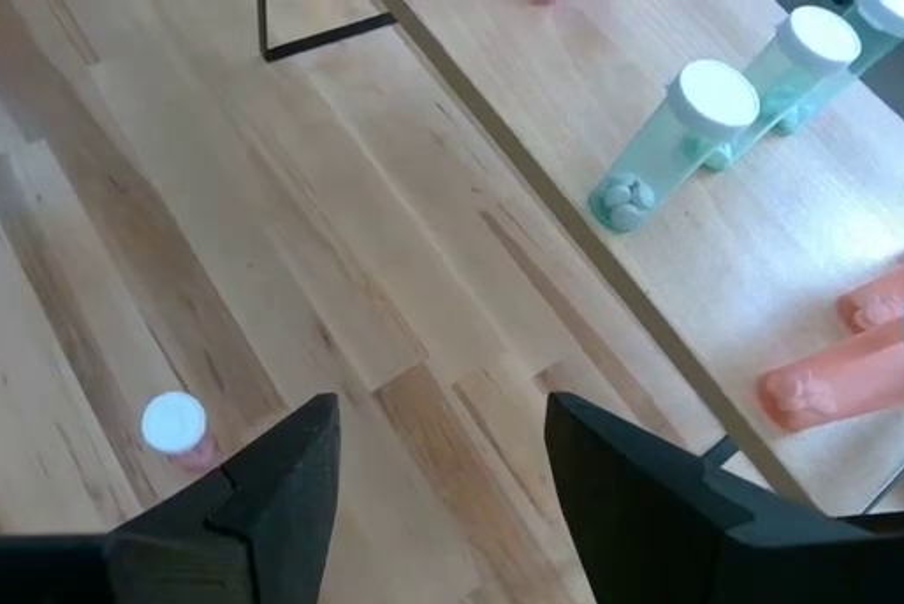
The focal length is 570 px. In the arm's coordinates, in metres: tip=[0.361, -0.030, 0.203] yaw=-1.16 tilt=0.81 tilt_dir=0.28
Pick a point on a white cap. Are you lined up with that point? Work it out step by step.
White cap: at (713, 97)
Where the gripper would land, going straight down: (364, 526)
Offset right in the picture ≈ 0.083 m
Offset up in the picture ≈ 0.099 m
Picture right, in the arm's axes = (cos(yaw), sin(yaw)) = (cos(-1.16), sin(-1.16)) = (0.399, -0.917)
Picture up, in the arm's axes = (-sin(yaw), cos(yaw)) = (0.917, 0.399)
Move = offset right × picture right + offset up × picture up = 0.083 × (0.399, -0.917) + 0.099 × (0.917, 0.399) = (0.124, -0.037) m
New position = tip + move = (0.361, -0.030) + (0.124, -0.037) = (0.485, -0.067) m
Length of the move = √(0.124² + (-0.037)²) = 0.129 m
Lined up (within 0.02 m)? 0.129 ≥ 0.02, so no
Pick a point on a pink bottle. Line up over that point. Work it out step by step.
Pink bottle: at (882, 370)
Where the gripper would land, going straight down: (364, 526)
Offset right in the picture ≈ 0.133 m
Offset up in the picture ≈ 0.025 m
Picture right, in the arm's axes = (cos(yaw), sin(yaw)) = (cos(-1.16), sin(-1.16)) = (0.399, -0.917)
Picture up, in the arm's axes = (-sin(yaw), cos(yaw)) = (0.917, 0.399)
Move = offset right × picture right + offset up × picture up = 0.133 × (0.399, -0.917) + 0.025 × (0.917, 0.399) = (0.076, -0.112) m
New position = tip + move = (0.361, -0.030) + (0.076, -0.112) = (0.437, -0.142) m
Length of the move = √(0.076² + (-0.112)²) = 0.135 m
Lined up before the move (within 0.02 m)? 0.135 ≥ 0.02, so no
